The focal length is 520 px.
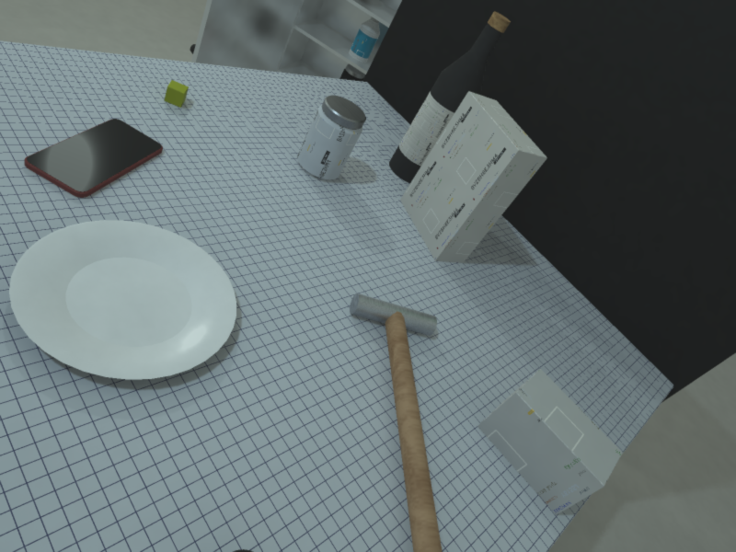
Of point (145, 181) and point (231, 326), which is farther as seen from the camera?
point (145, 181)

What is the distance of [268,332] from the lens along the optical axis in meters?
0.557

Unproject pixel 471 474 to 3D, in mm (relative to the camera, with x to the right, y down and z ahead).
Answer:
(109, 210, 549)

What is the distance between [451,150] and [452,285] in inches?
8.07

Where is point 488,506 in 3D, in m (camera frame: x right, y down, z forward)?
(0.123, 0.235, 0.530)

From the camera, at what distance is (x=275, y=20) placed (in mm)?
1570

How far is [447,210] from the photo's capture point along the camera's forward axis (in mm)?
787

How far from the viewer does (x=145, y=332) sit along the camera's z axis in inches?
19.08

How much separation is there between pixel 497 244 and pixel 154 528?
28.49 inches

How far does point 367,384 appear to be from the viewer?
57.0 centimetres

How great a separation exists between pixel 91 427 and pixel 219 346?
127 mm

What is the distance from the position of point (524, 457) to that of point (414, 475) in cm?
15.3

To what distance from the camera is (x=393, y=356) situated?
593 millimetres

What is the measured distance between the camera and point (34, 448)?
381 mm

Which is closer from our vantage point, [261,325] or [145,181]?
[261,325]

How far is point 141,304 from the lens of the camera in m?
0.504

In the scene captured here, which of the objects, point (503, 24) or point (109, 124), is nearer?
point (109, 124)

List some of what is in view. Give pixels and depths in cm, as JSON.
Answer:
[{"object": "phone", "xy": [94, 157], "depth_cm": 60.8}, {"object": "jar", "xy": [331, 138], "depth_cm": 76.5}, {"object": "hammer", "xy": [408, 412], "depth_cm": 53.6}, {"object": "box", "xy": [470, 178], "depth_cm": 75.0}]
